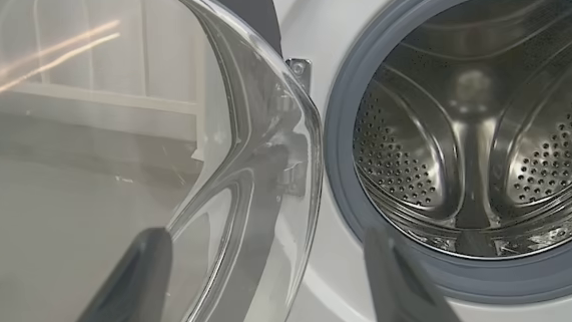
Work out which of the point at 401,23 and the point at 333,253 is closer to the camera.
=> The point at 401,23, it seems.
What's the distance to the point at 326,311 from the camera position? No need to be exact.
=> It's 23 inches away.
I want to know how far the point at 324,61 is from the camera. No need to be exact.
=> Depth: 19 inches.
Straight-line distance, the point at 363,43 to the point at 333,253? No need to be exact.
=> Estimated: 9 inches.
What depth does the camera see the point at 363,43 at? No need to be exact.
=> Roughly 19 inches.
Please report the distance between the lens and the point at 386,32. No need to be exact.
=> 19 inches or so.
